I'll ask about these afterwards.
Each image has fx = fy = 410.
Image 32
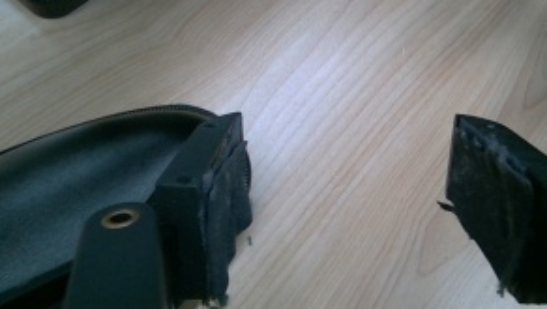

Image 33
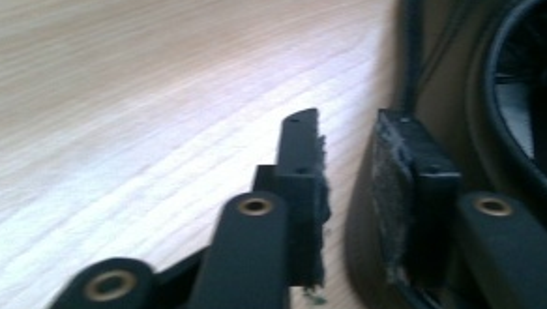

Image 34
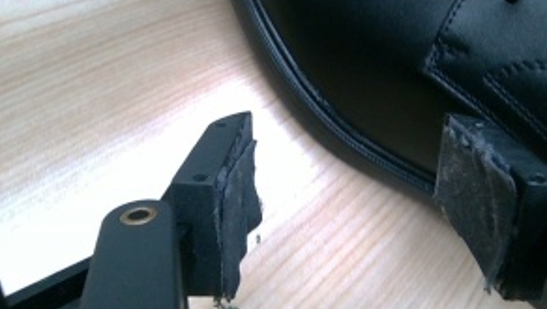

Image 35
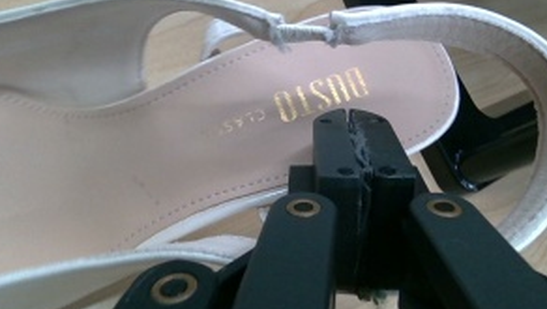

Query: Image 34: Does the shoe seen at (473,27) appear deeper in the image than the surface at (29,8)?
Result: no
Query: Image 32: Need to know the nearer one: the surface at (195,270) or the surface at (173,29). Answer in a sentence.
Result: The closer one is the surface at (195,270).
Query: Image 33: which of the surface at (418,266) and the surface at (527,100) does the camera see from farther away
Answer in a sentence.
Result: The surface at (527,100) is the farther one.
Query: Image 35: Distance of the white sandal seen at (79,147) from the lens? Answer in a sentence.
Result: The depth is 13.9 cm.
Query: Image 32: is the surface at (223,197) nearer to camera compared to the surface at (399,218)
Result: yes
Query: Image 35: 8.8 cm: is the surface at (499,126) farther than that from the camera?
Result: yes
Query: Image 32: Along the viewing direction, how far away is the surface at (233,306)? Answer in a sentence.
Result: The depth is 17.9 cm.
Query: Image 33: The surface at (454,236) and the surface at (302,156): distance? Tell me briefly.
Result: ~3.4 cm
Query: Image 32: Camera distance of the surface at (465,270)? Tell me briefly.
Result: 19.6 cm.
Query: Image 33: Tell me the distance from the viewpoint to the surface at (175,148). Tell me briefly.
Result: About 17.1 cm.
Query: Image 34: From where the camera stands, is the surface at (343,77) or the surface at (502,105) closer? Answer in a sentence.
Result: The surface at (502,105) is nearer.
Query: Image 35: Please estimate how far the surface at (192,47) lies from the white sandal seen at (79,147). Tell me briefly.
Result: 6.5 cm or so.
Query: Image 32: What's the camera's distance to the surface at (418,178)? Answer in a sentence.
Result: Its depth is about 21.0 cm.
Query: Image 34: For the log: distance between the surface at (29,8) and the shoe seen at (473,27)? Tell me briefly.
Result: Straight line: 17.2 cm.
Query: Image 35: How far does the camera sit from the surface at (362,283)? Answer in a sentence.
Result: It's 8.8 cm away.
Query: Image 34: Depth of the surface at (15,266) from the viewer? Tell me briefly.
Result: 13.5 cm.
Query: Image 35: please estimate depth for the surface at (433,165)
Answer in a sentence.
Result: That's 19.6 cm.
